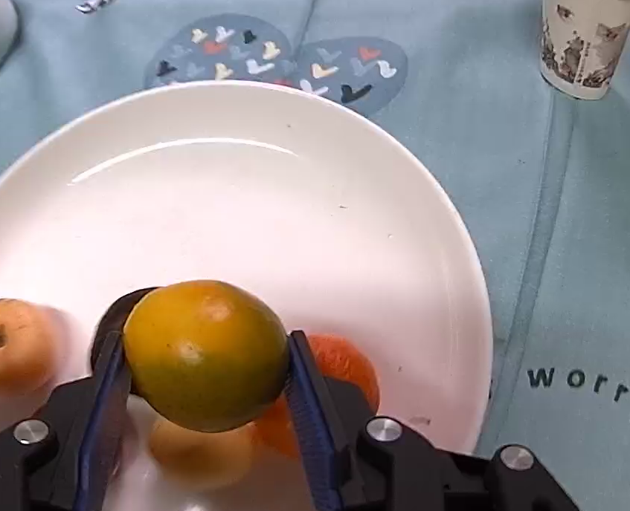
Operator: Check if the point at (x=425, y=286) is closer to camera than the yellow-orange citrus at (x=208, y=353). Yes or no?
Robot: No
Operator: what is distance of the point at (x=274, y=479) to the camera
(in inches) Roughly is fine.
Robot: 6 inches
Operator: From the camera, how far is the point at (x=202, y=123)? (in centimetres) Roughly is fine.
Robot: 22 centimetres
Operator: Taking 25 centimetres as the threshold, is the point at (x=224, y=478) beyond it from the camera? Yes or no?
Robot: No
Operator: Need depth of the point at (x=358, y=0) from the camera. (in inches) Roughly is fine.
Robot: 11 inches
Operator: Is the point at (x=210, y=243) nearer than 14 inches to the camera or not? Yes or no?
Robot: Yes
